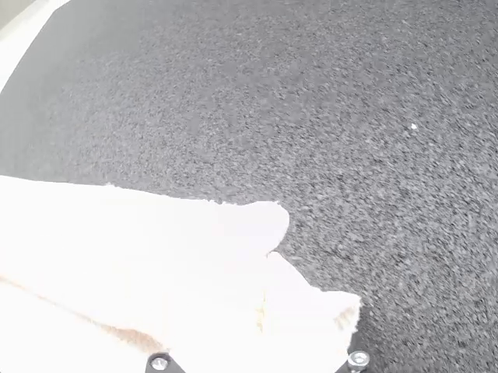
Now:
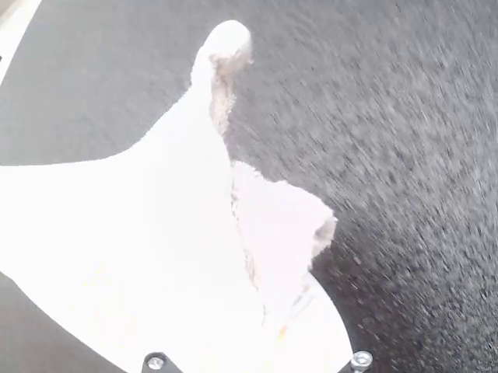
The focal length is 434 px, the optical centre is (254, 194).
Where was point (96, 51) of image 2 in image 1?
[56, 148]
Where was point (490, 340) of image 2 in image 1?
out of view
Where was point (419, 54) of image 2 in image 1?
[317, 233]
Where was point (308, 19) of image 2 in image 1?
[230, 178]
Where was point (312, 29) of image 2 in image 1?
[232, 189]
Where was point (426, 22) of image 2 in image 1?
[331, 199]
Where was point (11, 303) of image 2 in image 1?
out of view
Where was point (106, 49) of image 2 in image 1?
[64, 149]
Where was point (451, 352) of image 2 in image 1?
out of view
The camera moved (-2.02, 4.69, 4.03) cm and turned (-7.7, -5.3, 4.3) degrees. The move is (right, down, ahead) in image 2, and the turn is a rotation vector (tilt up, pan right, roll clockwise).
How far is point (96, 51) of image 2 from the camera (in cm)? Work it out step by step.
Same point in image 1: (56, 148)
Lens distortion: too large to triangulate
Depth ≈ 35.0 cm
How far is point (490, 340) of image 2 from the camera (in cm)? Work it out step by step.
Same point in image 1: out of view, so can't triangulate
Depth ≈ 11.5 cm
